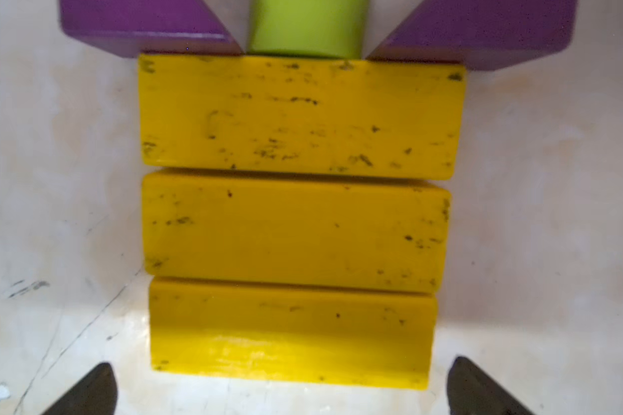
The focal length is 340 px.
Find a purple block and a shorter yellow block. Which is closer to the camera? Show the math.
Purple block: pixel (496, 18), depth ≈ 7.6 cm
Shorter yellow block: pixel (223, 329), depth ≈ 10.3 cm
Compare the depths: 7.6 < 10.3
Closer: purple block
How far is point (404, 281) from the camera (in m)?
0.099
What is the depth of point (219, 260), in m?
0.102
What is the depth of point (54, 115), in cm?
11.4
